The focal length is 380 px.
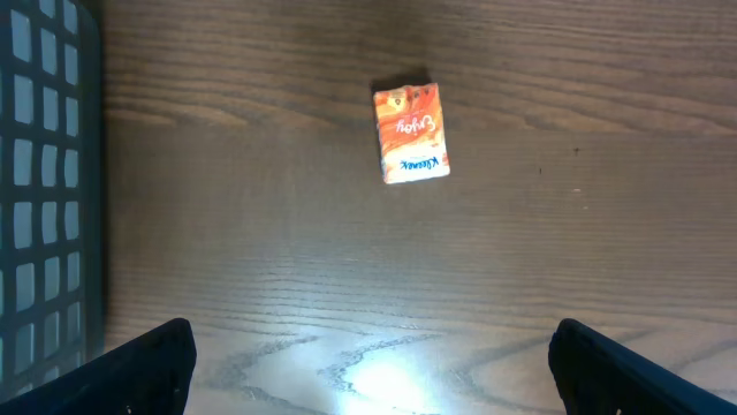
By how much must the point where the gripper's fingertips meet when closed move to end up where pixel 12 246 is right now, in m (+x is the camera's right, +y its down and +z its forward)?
(-0.200, -0.012, 0.112)

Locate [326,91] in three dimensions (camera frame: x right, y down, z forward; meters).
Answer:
(-0.039, -0.100, 0.320)

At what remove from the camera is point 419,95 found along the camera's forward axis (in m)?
0.293

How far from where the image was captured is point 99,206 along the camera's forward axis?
0.308m

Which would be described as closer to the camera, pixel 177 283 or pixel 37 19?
pixel 37 19

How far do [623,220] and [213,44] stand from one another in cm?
39.2

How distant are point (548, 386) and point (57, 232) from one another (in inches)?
15.99

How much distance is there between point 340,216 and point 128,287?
0.191 metres

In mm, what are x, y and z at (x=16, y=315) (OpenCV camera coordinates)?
(-202, 61, 211)

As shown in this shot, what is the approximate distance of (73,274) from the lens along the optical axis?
261 millimetres

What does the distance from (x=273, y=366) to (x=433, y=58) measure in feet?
0.988

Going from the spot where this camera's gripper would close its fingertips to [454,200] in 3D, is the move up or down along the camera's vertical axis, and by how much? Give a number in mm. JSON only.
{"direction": "up", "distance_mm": 41}

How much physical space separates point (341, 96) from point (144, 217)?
7.74 inches

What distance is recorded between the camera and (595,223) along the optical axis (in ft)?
1.096

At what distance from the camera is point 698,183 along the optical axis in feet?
1.109

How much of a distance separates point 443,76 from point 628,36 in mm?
172

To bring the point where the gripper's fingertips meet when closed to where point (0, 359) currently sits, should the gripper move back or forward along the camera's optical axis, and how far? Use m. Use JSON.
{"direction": "forward", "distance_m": 0.106}

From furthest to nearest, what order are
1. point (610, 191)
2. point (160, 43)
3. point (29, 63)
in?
point (610, 191), point (160, 43), point (29, 63)

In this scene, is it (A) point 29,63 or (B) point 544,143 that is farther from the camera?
(B) point 544,143

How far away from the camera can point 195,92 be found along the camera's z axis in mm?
315

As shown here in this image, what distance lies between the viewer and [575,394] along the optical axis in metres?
0.085

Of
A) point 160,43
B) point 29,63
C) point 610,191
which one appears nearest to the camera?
point 29,63

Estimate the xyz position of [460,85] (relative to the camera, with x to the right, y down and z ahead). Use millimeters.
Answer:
(77, -106, 326)

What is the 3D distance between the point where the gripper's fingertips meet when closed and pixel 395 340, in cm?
24.8

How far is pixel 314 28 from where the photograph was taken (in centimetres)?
31.8

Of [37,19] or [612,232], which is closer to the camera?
[37,19]

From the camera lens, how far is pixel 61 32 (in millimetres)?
250
